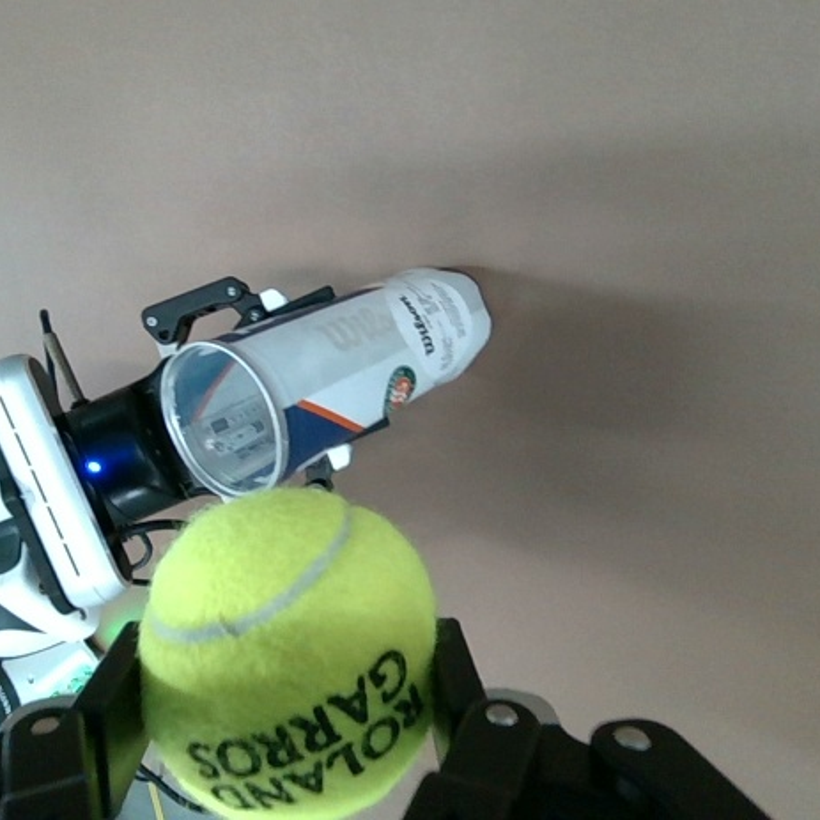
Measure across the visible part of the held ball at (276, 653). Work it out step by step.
Physical size ≈ 5.4 cm
Edges: (139, 653), (434, 653)
Size in the image = 434 − 139 = 295 px
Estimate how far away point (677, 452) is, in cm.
39.7
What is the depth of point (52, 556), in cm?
31.2
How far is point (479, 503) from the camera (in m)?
0.49
